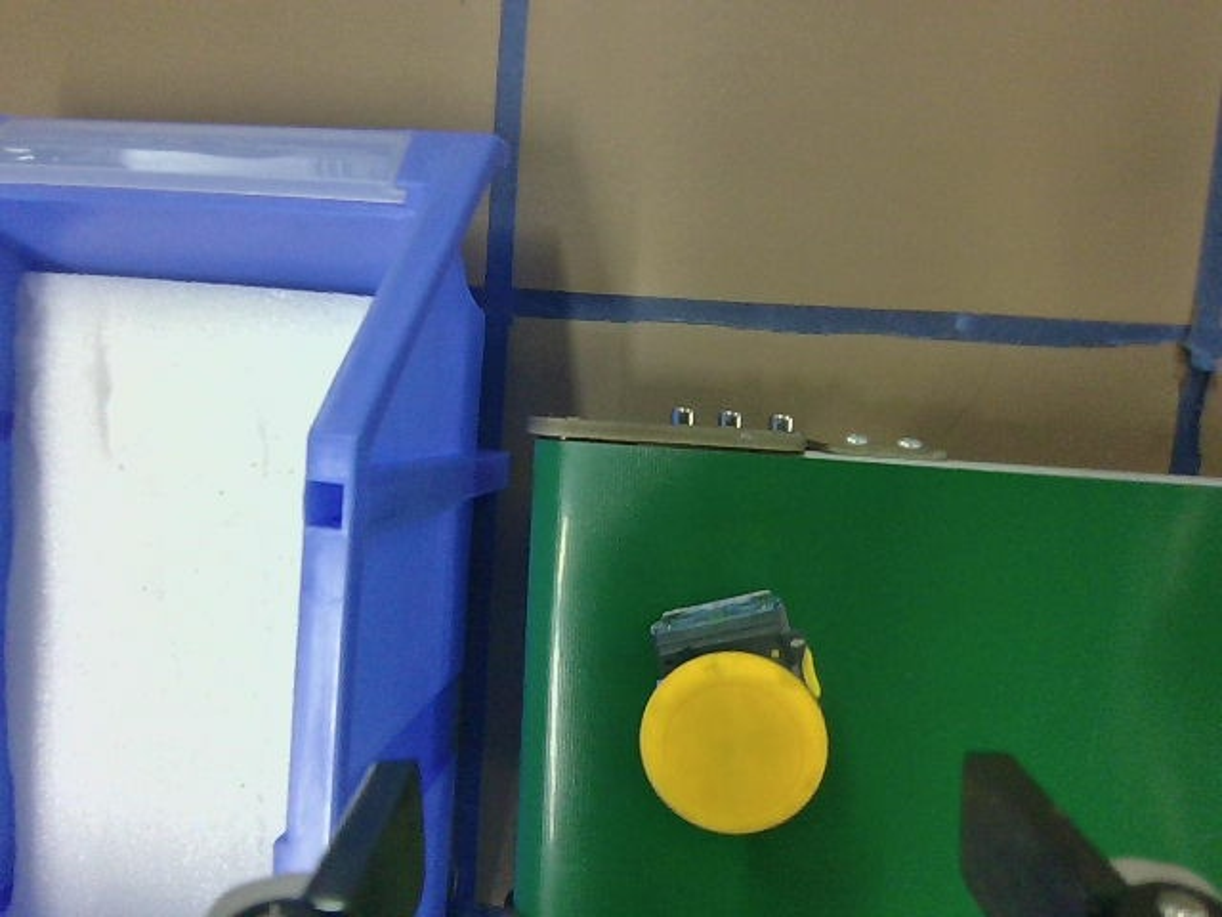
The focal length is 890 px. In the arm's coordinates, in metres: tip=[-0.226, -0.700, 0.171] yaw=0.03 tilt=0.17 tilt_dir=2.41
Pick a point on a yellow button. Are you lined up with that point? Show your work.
Yellow button: pixel (732, 725)
Where the gripper would land: (699, 690)
Gap right in the image ≈ 0.009 m
Gap up in the image ≈ -0.009 m
Image right, in the arm's axes = (cos(yaw), sin(yaw)) = (cos(0.03), sin(0.03)) = (1.000, 0.030)
Image up, in the arm's axes = (-sin(yaw), cos(yaw)) = (-0.030, 1.000)
Move = gap right × image right + gap up × image up = 0.009 × (1.000, 0.030) + (-0.009) × (-0.030, 1.000) = (0.009, -0.009) m
Goal = tip + move = (-0.226, -0.700) + (0.009, -0.009) = (-0.217, -0.709) m
Length of the move = √(0.009² + (-0.009)²) = 0.013 m
Lined up (within 0.02 m)? 0.013 < 0.02, so yes
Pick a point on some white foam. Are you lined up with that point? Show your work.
White foam: pixel (172, 396)
Where the gripper would land: (699, 690)
Gap right in the image ≈ -0.188 m
Gap up in the image ≈ 0.085 m
Image right, in the arm's axes = (cos(yaw), sin(yaw)) = (cos(0.03), sin(0.03)) = (1.000, 0.030)
Image up, in the arm's axes = (-sin(yaw), cos(yaw)) = (-0.030, 1.000)
Move = gap right × image right + gap up × image up = -0.188 × (1.000, 0.030) + 0.085 × (-0.030, 1.000) = (-0.191, 0.079) m
Goal = tip + move = (-0.226, -0.700) + (-0.191, 0.079) = (-0.417, -0.621) m
Length of the move = √((-0.191)² + 0.079²) = 0.207 m
Lined up (within 0.02 m)? 0.207 ≥ 0.02, so no
